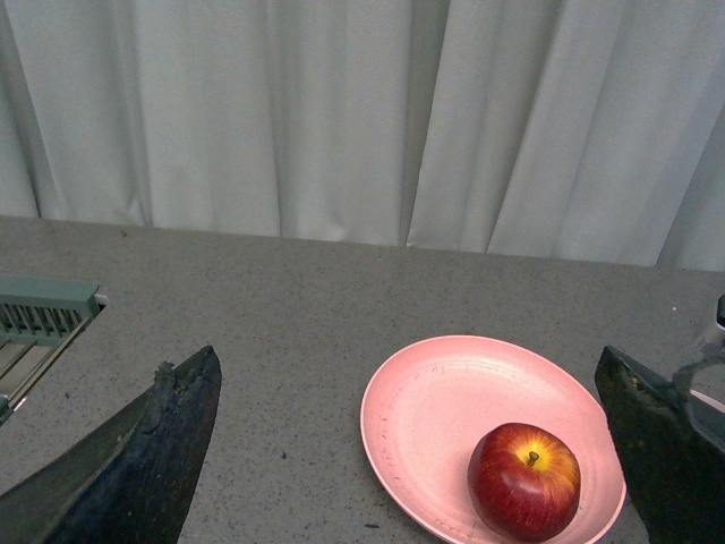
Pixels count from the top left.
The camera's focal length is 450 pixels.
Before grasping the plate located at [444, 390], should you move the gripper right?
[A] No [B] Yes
[B] Yes
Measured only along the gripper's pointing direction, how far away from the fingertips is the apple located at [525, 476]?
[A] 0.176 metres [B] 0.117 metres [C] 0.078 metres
[B] 0.117 metres
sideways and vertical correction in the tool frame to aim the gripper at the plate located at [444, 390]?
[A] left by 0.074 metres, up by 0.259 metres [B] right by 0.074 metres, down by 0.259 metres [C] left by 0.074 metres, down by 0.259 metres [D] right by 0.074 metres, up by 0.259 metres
[B] right by 0.074 metres, down by 0.259 metres
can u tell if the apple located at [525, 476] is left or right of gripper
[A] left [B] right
[B] right
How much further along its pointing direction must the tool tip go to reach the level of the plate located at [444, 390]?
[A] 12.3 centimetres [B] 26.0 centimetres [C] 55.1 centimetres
[B] 26.0 centimetres
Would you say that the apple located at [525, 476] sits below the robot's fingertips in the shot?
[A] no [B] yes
[B] yes
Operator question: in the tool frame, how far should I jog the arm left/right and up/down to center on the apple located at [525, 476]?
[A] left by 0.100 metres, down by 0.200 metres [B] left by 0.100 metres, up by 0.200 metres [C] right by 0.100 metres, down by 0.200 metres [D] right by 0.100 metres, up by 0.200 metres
[C] right by 0.100 metres, down by 0.200 metres
